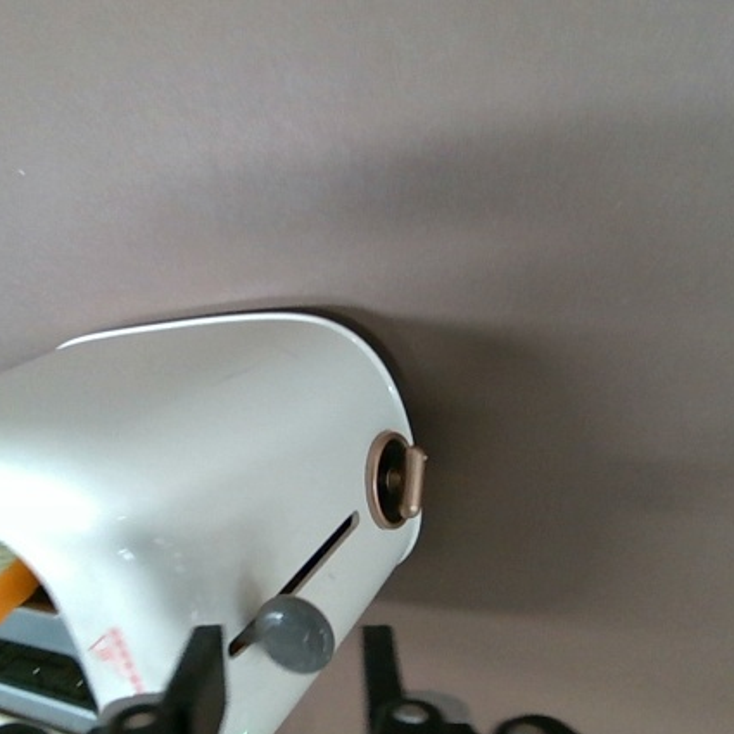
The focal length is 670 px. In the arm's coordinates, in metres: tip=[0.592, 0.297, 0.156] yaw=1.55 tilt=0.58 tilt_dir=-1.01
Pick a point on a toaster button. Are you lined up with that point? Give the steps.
Toaster button: at (297, 634)
Where the gripper would land: (496, 398)
Gap right in the image ≈ -0.013 m
Gap up in the image ≈ -0.019 m
Image right, in the arm's axes = (cos(yaw), sin(yaw)) = (cos(1.55), sin(1.55)) = (0.021, 1.000)
Image up, in the arm's axes = (-sin(yaw), cos(yaw)) = (-1.000, 0.021)
Move = gap right × image right + gap up × image up = -0.013 × (0.021, 1.000) + (-0.019) × (-1.000, 0.021) = (0.019, -0.013) m
New position = tip + move = (0.592, 0.297) + (0.019, -0.013) = (0.611, 0.284) m
Distance to move = √(0.019² + (-0.013)²) = 0.023 m
Lined up (within 0.02 m)? 0.023 ≥ 0.02, so no
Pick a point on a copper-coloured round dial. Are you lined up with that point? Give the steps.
Copper-coloured round dial: at (398, 480)
Where the gripper would land: (496, 398)
Gap right in the image ≈ -0.026 m
Gap up in the image ≈ -0.024 m
Image right, in the arm's axes = (cos(yaw), sin(yaw)) = (cos(1.55), sin(1.55)) = (0.021, 1.000)
Image up, in the arm's axes = (-sin(yaw), cos(yaw)) = (-1.000, 0.021)
Move = gap right × image right + gap up × image up = -0.026 × (0.021, 1.000) + (-0.024) × (-1.000, 0.021) = (0.023, -0.027) m
New position = tip + move = (0.592, 0.297) + (0.023, -0.027) = (0.615, 0.270) m
Distance to move = √(0.023² + (-0.027)²) = 0.035 m
Lined up (within 0.02 m)? 0.035 ≥ 0.02, so no
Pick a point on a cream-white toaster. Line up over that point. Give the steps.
Cream-white toaster: at (183, 467)
Where the gripper would land: (496, 398)
Gap right in the image ≈ -0.054 m
Gap up in the image ≈ 0.020 m, ignoring height (the point only appears below the landing spot because of the viewpoint)
Image right, in the arm's axes = (cos(yaw), sin(yaw)) = (cos(1.55), sin(1.55)) = (0.021, 1.000)
Image up, in the arm's axes = (-sin(yaw), cos(yaw)) = (-1.000, 0.021)
Move = gap right × image right + gap up × image up = -0.054 × (0.021, 1.000) + 0.020 × (-1.000, 0.021) = (-0.021, -0.054) m
New position = tip + move = (0.592, 0.297) + (-0.021, -0.054) = (0.571, 0.243) m
Distance to move = √((-0.021)² + (-0.054)²) = 0.058 m
Already lined up (within 0.02 m)? 0.058 ≥ 0.02, so no
